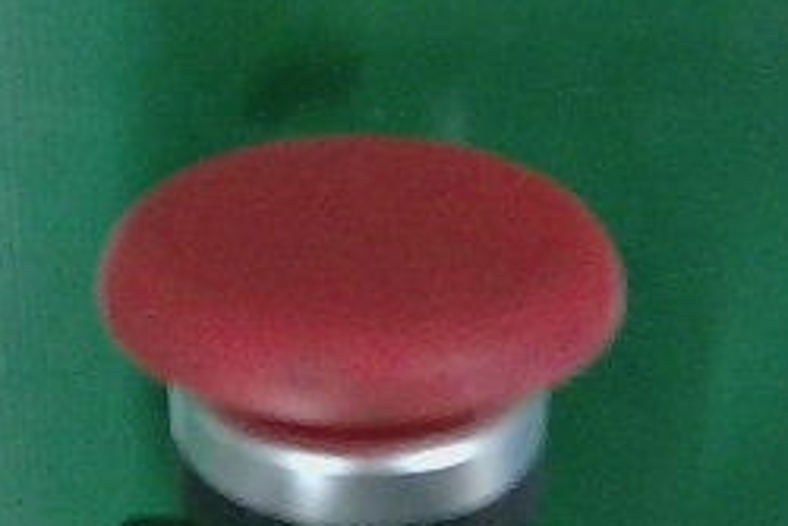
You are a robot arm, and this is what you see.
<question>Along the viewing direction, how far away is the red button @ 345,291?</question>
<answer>4.7 in</answer>
